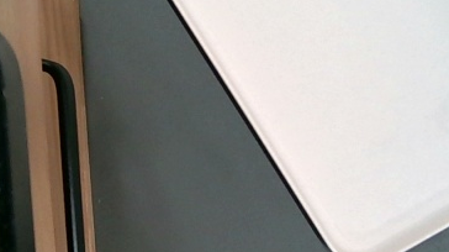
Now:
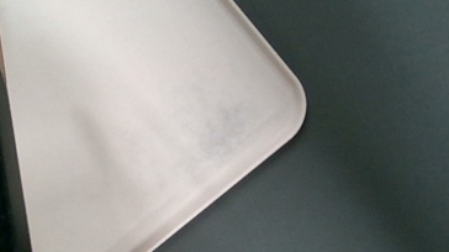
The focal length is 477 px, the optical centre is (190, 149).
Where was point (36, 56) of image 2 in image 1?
[354, 6]
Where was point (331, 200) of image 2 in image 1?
out of view
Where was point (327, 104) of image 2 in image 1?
out of view
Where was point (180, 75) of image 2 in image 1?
out of view
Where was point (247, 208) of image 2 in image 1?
out of view
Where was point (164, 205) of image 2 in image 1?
out of view
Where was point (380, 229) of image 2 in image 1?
out of view
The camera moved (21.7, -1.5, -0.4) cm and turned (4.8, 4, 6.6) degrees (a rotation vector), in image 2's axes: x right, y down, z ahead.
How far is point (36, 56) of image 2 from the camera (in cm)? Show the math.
Match in image 1: (354, 6)
Lens distortion: small
Corrected for the turn = (354, 6) rotated by (-4.8, -4, -6.6) degrees = (300, 36)
Shift in x = 300 - 36 = 264 px
Pixels from centre = 300 - 190 = 110 px
Depth = (focal length × move right - pixels from centre × move ahead) / shift = (477 × 21.7 - 110 × (-0.4)) / 264 = (10350.9 - (-44)) / 264 = 10394.9 / 264 = 39.4 cm
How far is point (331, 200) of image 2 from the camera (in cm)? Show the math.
Match in image 1: out of view, so can't triangulate
Depth by eye ≈ 38.4 cm
